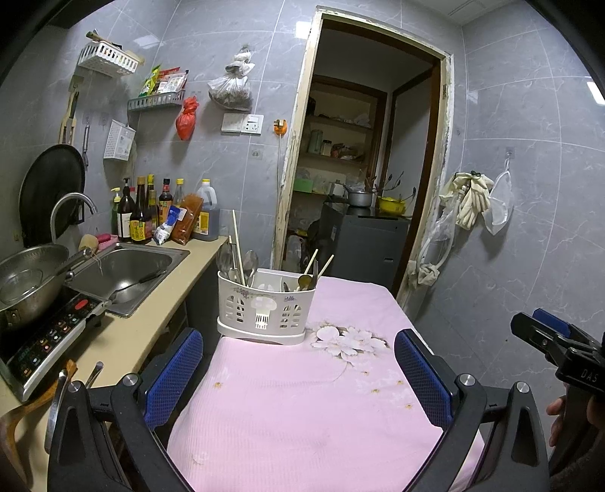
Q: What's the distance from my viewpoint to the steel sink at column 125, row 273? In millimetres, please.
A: Close to 730 mm.
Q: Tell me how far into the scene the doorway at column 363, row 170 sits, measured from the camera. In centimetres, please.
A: 212.7 cm.
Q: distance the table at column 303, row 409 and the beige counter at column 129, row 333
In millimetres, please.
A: Straight line: 368 mm.
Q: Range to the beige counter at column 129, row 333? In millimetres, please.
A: It's 367 mm away.
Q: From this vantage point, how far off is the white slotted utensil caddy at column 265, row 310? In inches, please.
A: The depth is 16.7 in.
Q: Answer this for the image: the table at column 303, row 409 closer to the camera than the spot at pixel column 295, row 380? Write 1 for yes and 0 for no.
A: 1
